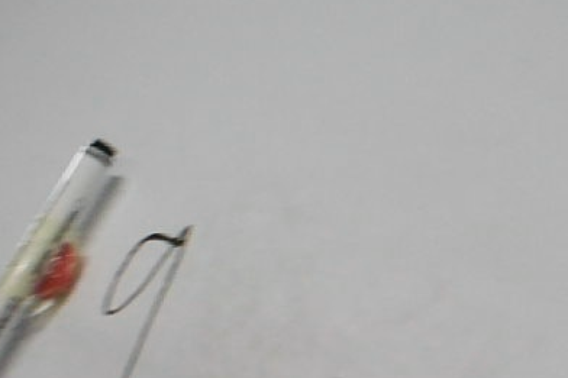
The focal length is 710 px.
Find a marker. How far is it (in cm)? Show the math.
Location: (41, 274)
Opposite edges: (7, 265), (58, 297)
Size in the image = √((58 - 7)² + (297 - 265)²) = 60 px
Real size ≈ 2.8 cm
Depth = focal length × real size / size in the image = 710 × 2.8 / 60 = 33.1 cm
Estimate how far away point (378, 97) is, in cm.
29.1
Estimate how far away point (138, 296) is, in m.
0.317
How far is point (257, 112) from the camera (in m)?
0.325
